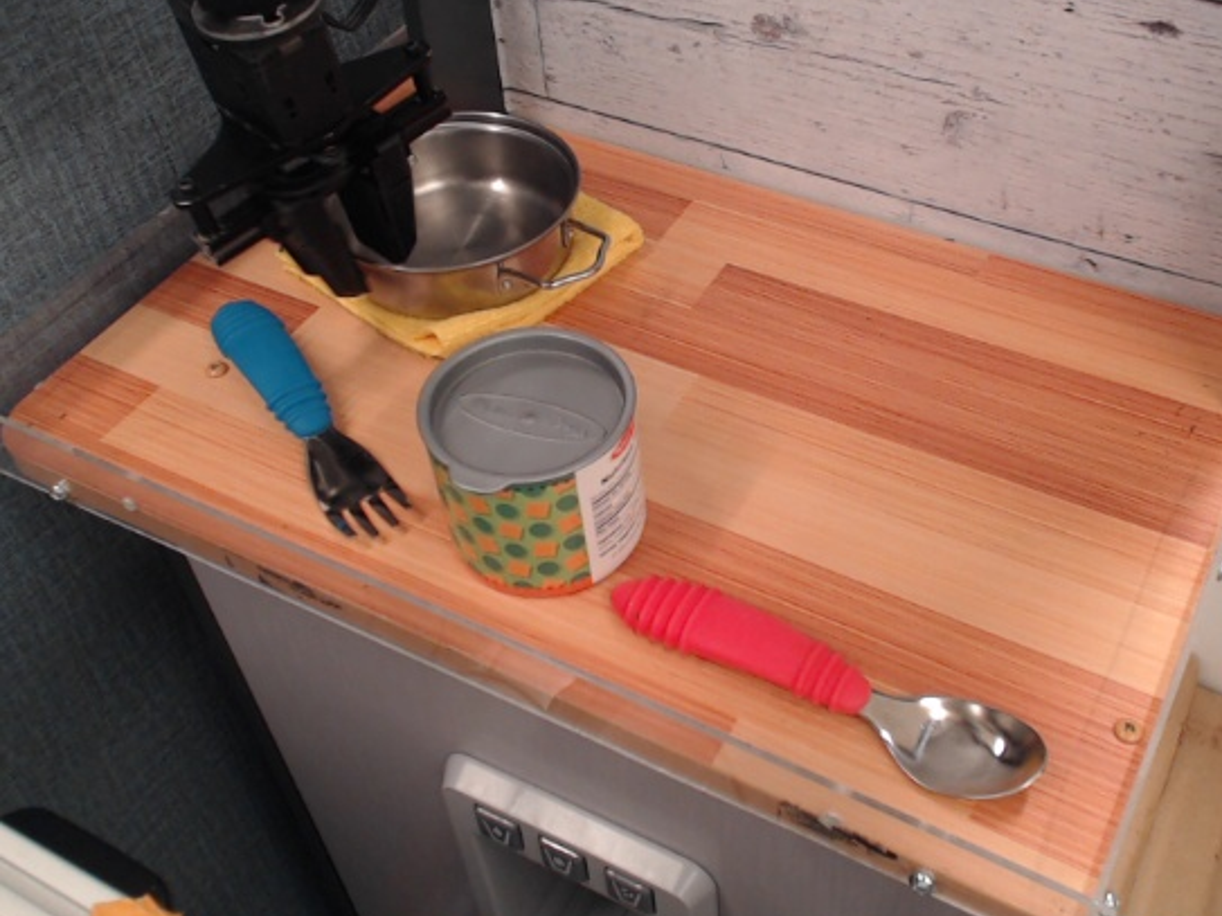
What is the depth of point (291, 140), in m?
0.441
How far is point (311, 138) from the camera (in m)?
0.445
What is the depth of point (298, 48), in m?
0.426
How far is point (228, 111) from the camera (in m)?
0.460
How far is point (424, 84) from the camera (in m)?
0.481
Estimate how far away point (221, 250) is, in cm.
44.8
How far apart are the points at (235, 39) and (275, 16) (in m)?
0.014
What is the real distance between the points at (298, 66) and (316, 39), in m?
0.010
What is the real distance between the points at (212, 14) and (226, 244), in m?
0.075
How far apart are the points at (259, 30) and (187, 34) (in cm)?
4.9
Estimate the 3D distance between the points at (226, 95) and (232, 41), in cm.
4.6
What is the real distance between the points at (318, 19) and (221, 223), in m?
0.078
